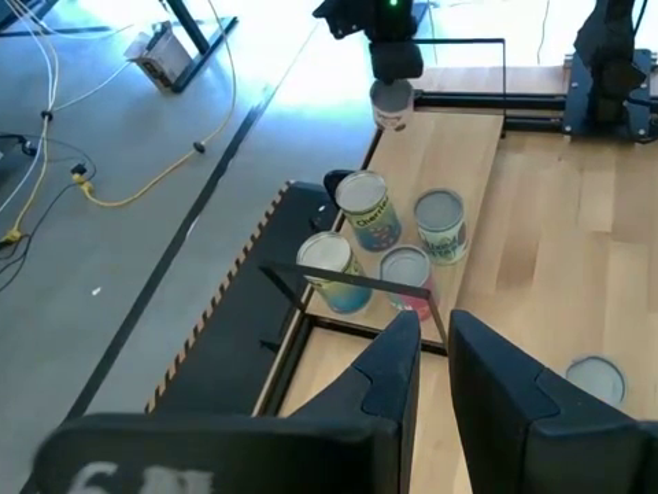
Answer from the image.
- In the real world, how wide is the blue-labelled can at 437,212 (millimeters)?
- 57 millimeters
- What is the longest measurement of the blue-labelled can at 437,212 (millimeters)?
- 97 millimeters
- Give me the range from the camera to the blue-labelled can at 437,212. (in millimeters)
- 552 millimeters
